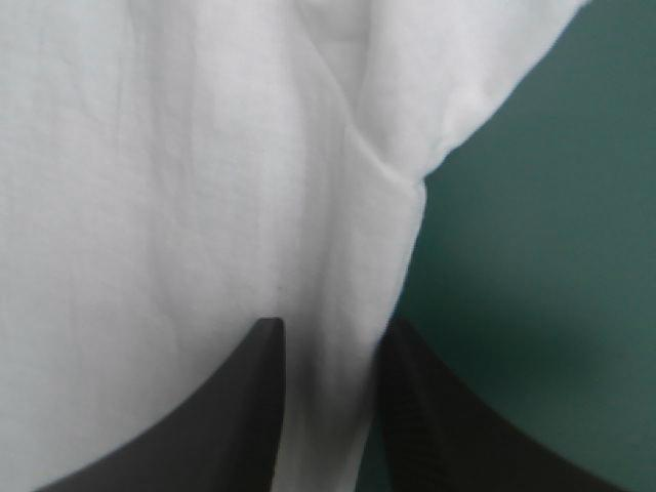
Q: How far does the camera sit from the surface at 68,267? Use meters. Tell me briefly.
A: Measured from the camera, the surface at 68,267 is 0.131 m away.
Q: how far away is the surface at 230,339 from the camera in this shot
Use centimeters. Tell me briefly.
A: The range from the camera to the surface at 230,339 is 12.7 cm.
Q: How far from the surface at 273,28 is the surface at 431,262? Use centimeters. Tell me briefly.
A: Measured in 3D, the distance from the surface at 431,262 to the surface at 273,28 is 6.8 cm.
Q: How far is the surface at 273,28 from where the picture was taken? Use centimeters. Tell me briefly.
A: The estimated depth of the surface at 273,28 from the camera is 12.3 cm.
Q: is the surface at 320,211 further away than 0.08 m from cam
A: yep
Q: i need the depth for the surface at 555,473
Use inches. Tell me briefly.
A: In this image, the depth of the surface at 555,473 is roughly 2.5 in.
